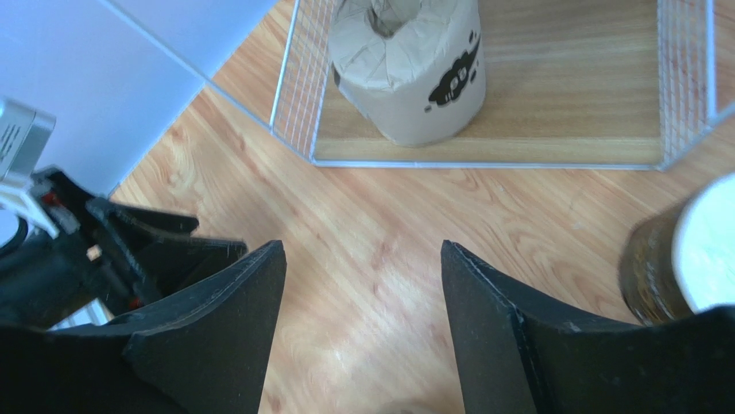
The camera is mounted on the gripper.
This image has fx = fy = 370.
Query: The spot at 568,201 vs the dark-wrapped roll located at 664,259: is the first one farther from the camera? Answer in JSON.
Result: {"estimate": true}
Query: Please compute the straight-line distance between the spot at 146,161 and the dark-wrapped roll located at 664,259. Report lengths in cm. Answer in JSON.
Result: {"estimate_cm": 52.6}
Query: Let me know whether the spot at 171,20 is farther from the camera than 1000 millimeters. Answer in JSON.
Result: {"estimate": false}
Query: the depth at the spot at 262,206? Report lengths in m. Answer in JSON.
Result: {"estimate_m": 0.394}
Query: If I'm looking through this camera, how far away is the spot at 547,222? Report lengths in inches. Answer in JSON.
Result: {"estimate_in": 11.7}
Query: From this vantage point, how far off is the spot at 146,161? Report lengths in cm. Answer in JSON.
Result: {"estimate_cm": 47.2}
